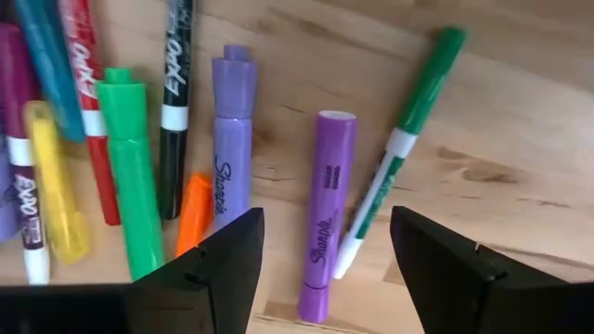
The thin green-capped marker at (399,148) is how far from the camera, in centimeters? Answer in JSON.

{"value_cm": 14.0}

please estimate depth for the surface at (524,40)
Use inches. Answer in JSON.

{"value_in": 5.1}

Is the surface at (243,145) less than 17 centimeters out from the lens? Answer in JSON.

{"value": true}

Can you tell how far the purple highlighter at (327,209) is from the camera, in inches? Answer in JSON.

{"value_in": 5.7}

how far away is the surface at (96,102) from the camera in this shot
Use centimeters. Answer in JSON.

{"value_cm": 12.3}

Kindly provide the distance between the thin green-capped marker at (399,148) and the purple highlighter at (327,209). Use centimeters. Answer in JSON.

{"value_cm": 4.4}

